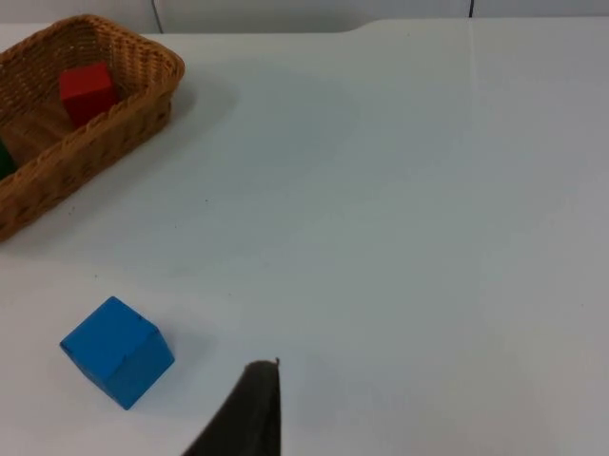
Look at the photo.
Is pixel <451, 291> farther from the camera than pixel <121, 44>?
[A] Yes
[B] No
[B] No
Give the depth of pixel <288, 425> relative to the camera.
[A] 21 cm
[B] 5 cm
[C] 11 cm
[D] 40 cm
[D] 40 cm
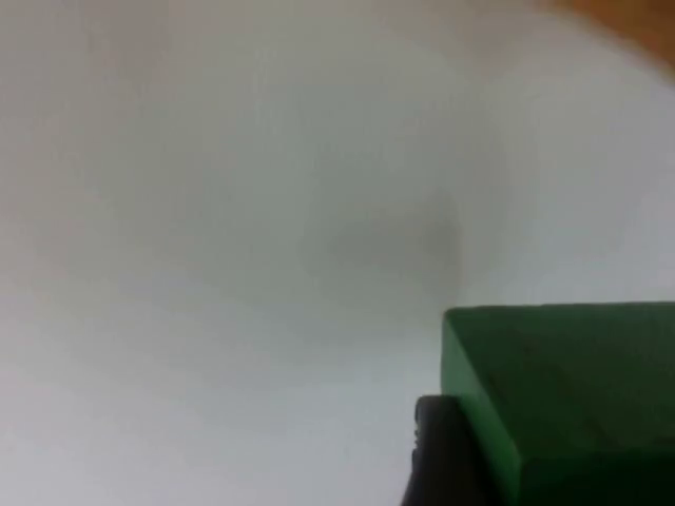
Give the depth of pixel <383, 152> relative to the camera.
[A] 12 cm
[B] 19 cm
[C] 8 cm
[B] 19 cm
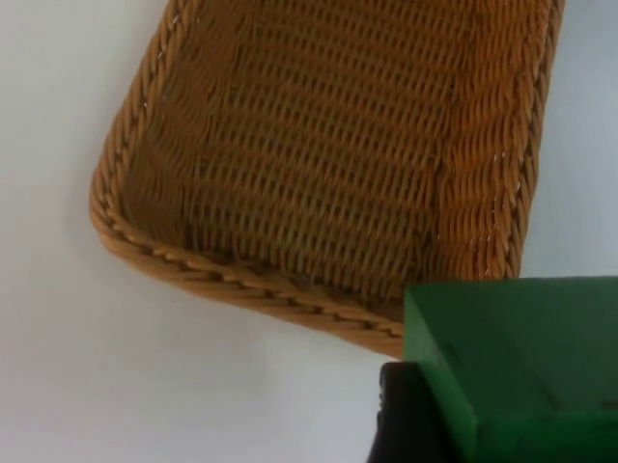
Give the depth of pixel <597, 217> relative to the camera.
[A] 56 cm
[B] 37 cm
[B] 37 cm
